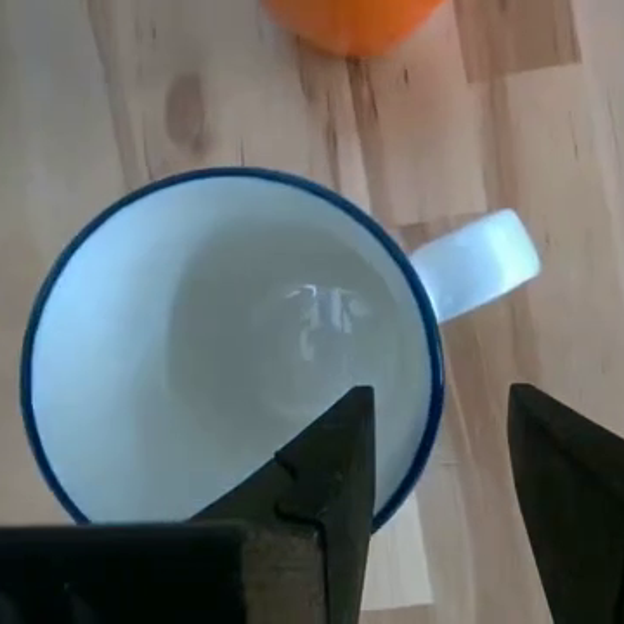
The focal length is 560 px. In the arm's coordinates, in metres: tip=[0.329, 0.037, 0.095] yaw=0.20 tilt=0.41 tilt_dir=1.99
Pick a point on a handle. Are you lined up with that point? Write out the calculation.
Handle: pixel (481, 260)
Where the gripper would land: (448, 410)
Gap right in the picture ≈ 0.006 m
Gap up in the picture ≈ 0.030 m
Picture right, in the arm's axes = (cos(yaw), sin(yaw)) = (cos(0.20), sin(0.20)) = (0.980, 0.199)
Picture up, in the arm's axes = (-sin(yaw), cos(yaw)) = (-0.199, 0.980)
Move = gap right · picture right + gap up · picture up = 0.006 · (0.980, 0.199) + 0.030 · (-0.199, 0.980) = (0.000, 0.031) m
Target = tip + move = (0.329, 0.037) + (0.000, 0.031) = (0.329, 0.068) m
Distance to move = √(0.000² + 0.031²) = 0.031 m
Lined up (within 0.02 m)? 0.031 ≥ 0.02, so no
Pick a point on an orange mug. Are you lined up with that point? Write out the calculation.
Orange mug: pixel (354, 26)
Where the gripper would land: (448, 410)
Gap right in the picture ≈ -0.030 m
Gap up in the picture ≈ 0.113 m
Picture right, in the arm's axes = (cos(yaw), sin(yaw)) = (cos(0.20), sin(0.20)) = (0.980, 0.199)
Picture up, in the arm's axes = (-sin(yaw), cos(yaw)) = (-0.199, 0.980)
Move = gap right · picture right + gap up · picture up = -0.030 · (0.980, 0.199) + 0.113 · (-0.199, 0.980) = (-0.052, 0.105) m
Target = tip + move = (0.329, 0.037) + (-0.052, 0.105) = (0.277, 0.142) m
Distance to move = √((-0.052)² + 0.105²) = 0.117 m
Lined up (within 0.02 m)? 0.117 ≥ 0.02, so no
